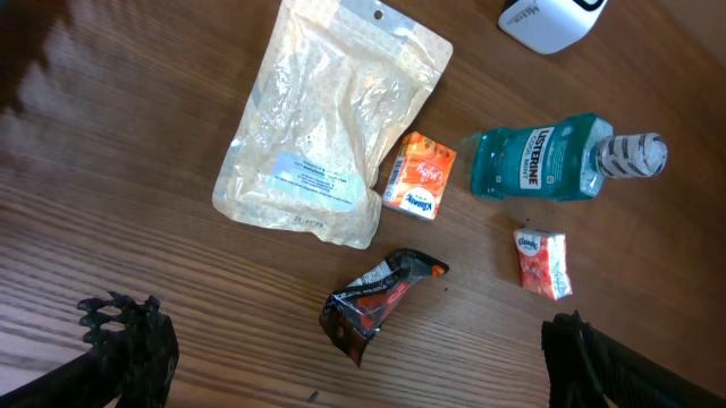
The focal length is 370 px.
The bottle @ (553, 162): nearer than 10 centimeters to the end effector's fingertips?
Nope
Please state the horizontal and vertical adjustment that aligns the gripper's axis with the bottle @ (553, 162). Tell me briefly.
Go 16.0 centimeters right and 3.2 centimeters down.
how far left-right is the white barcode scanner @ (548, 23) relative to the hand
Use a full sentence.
Measured left/right from the fingertips, the white barcode scanner @ (548, 23) sits 19.5 centimeters right.
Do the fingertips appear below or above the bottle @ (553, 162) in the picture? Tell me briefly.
In the picture, the fingertips are below the bottle @ (553, 162).
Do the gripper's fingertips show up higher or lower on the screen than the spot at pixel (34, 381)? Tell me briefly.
The gripper's fingertips are higher in the photo.
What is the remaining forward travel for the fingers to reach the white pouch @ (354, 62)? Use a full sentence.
For the fingertips to be even with the white pouch @ (354, 62), the arm must advance 27.0 centimeters.
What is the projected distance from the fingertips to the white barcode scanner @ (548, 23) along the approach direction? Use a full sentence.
Looking down the gripper's axis, the fingertips are behind the white barcode scanner @ (548, 23) by 36.2 centimeters.
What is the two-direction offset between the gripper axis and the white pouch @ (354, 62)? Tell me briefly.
Move 0.8 centimeters left and 4.2 centimeters up.
